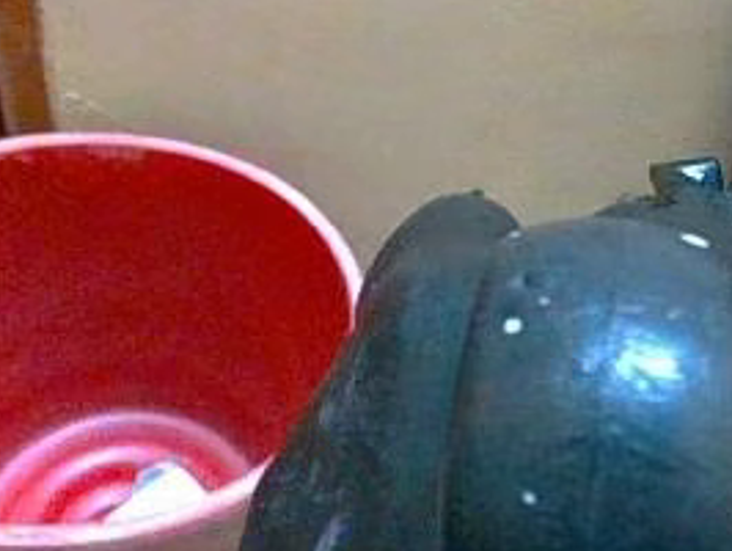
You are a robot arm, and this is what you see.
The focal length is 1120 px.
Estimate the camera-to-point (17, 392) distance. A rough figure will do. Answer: Approximately 786 mm.
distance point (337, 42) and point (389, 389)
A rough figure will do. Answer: Approximately 626 mm.
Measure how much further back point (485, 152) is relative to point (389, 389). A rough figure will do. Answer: Approximately 668 mm.
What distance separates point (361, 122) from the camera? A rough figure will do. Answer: Approximately 720 mm.
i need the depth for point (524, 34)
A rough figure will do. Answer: Approximately 658 mm.
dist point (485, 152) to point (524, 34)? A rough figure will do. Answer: Approximately 99 mm.
